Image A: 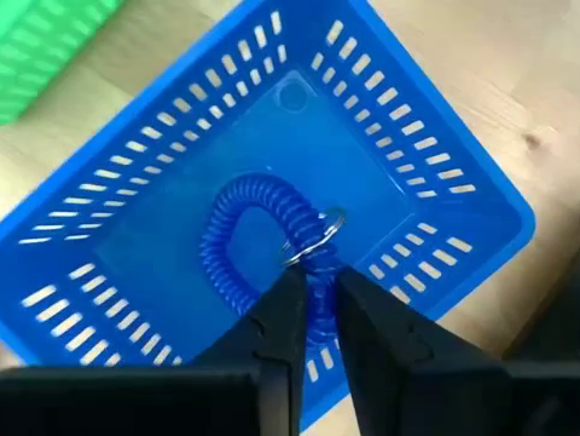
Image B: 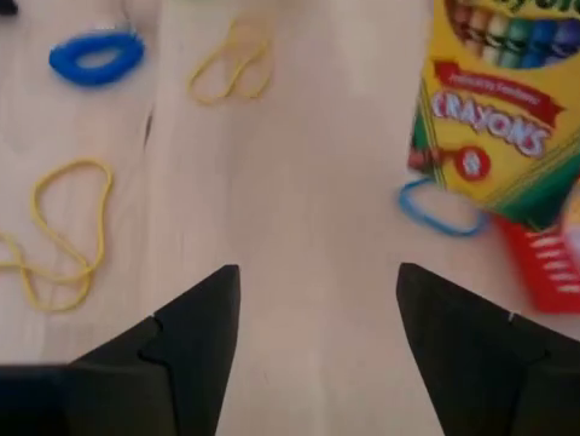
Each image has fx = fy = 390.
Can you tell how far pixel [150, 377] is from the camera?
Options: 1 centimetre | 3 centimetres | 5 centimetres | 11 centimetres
5 centimetres
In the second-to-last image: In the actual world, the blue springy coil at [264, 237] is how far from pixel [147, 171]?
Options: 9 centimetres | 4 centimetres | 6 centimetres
6 centimetres
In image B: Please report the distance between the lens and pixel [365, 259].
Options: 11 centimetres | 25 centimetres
25 centimetres
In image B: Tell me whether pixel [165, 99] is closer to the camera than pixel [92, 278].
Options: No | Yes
No
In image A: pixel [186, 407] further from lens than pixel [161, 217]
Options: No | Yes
No
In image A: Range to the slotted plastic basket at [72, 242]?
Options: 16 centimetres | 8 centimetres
16 centimetres
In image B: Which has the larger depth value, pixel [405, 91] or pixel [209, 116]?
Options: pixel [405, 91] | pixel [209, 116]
pixel [405, 91]
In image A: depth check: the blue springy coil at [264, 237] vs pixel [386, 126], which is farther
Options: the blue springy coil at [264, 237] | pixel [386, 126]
the blue springy coil at [264, 237]
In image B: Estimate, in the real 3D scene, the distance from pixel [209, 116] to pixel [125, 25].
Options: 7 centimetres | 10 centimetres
10 centimetres
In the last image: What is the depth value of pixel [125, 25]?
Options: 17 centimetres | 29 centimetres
29 centimetres
